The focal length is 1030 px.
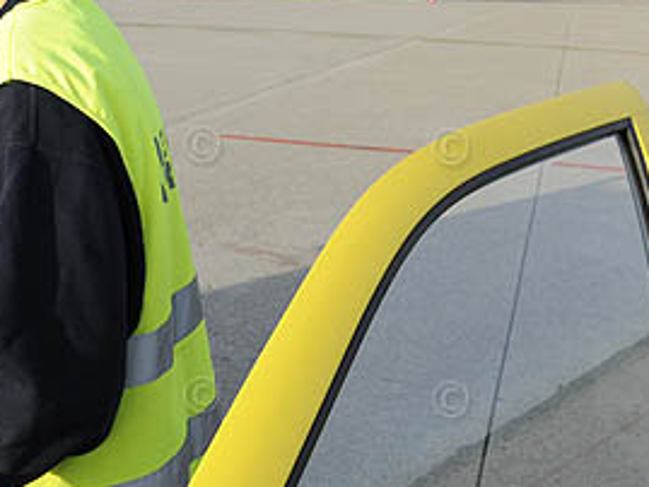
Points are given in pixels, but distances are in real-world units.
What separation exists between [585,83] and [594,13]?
22.9 metres

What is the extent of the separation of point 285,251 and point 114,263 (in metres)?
4.59

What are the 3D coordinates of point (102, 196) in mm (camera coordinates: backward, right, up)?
(-1176, -258, 54)

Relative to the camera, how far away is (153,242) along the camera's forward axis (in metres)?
1.31

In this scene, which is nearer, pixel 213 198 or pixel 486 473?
pixel 486 473

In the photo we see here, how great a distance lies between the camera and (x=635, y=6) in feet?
143

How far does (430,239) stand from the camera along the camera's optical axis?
136cm

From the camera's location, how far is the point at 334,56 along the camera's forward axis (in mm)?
16750

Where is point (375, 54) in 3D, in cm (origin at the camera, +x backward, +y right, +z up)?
(-1741, 84, 320)

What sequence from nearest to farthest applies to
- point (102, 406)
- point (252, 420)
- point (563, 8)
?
point (252, 420)
point (102, 406)
point (563, 8)

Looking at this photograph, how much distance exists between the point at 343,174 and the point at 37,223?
6.71m

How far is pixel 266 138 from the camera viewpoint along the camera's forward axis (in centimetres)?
913

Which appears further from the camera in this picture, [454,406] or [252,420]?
[454,406]

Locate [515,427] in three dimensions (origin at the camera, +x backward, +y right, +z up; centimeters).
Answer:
(-187, 33, -32)

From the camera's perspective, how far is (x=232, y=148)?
8.64m

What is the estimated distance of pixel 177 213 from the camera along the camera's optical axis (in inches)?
57.3

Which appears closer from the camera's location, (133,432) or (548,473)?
(133,432)

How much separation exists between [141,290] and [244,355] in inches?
119

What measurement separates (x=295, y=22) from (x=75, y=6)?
2358 cm

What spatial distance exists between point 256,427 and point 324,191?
20.5 feet

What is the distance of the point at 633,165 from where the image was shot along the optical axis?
70.0 inches

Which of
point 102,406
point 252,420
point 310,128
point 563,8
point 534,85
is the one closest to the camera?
point 252,420

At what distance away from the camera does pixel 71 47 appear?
4.09ft
